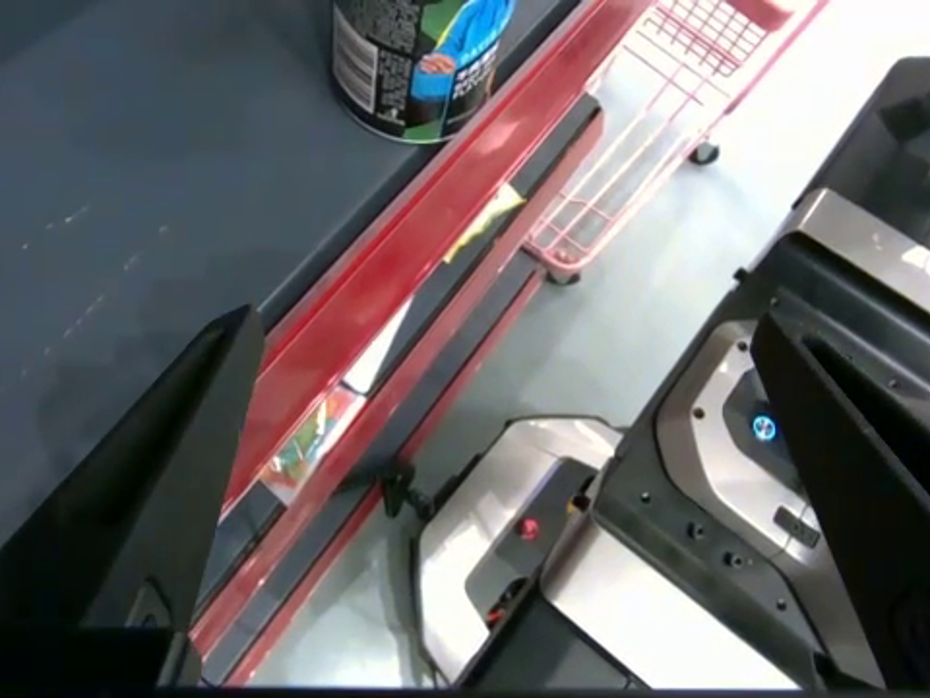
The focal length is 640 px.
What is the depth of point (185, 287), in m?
0.217
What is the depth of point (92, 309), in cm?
20.9
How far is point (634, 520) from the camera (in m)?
0.368
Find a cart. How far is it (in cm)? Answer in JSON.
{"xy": [721, 37], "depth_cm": 75.2}
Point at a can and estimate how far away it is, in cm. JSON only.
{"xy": [415, 47], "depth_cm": 21.1}
